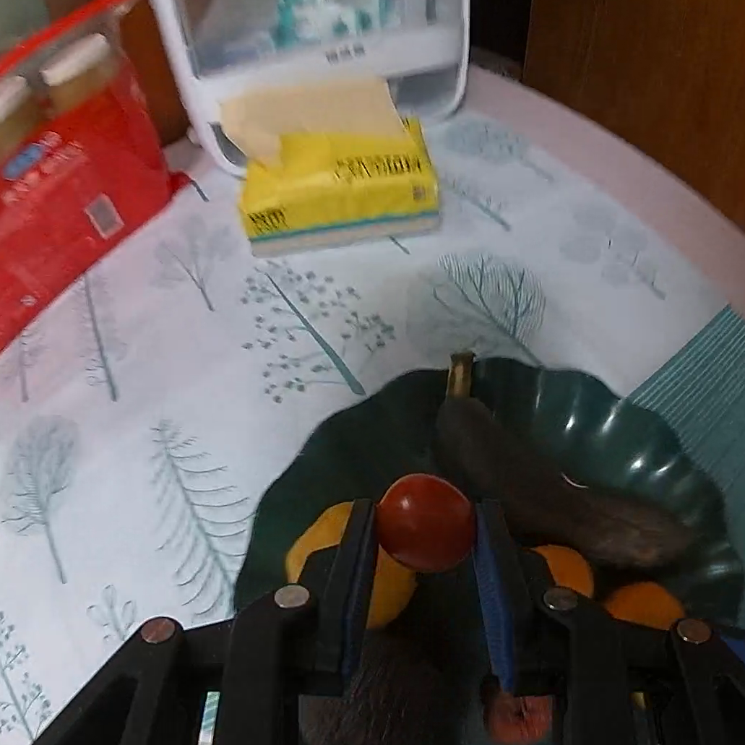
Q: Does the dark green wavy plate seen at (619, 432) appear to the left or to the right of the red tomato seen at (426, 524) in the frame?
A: right
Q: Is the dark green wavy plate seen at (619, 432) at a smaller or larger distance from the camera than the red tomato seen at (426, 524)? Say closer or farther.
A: farther
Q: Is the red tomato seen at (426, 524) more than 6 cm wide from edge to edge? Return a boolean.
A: false
